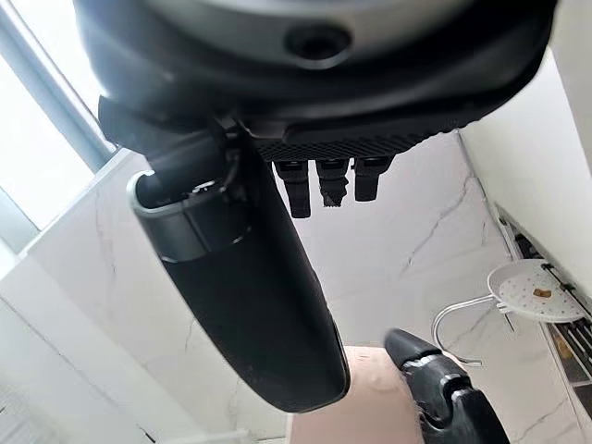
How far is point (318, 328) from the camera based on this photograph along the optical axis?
0.08 meters

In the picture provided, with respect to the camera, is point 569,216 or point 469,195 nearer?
point 569,216

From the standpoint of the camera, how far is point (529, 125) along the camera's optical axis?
31.5cm

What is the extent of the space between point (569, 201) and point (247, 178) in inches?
15.92

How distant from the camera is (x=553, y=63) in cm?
22.2

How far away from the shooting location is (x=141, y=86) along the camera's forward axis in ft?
0.15

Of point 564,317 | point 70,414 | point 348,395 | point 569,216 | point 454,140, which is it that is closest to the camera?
point 348,395

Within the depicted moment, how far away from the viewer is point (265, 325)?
7.1 cm

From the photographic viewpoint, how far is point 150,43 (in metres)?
0.04

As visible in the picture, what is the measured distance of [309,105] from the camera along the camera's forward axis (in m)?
0.05

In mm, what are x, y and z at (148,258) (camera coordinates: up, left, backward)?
(-93, 526, -1009)

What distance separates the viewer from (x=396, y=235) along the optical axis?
0.81 m

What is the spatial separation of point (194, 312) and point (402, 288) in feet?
2.99

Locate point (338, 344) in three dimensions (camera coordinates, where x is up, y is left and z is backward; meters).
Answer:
(-0.036, -0.015, -0.090)

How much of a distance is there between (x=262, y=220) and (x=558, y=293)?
654 millimetres

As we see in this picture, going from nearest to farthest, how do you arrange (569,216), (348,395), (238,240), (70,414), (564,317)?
1. (238,240)
2. (348,395)
3. (569,216)
4. (564,317)
5. (70,414)

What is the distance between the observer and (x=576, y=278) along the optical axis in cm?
38.4

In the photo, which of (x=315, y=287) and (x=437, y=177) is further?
(x=437, y=177)

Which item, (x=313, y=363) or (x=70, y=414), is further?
(x=70, y=414)

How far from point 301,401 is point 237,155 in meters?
0.08

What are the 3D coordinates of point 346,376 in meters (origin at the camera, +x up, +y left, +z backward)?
(-0.053, -0.020, -0.102)

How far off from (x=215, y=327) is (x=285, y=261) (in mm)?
24

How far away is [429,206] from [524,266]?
0.25 metres
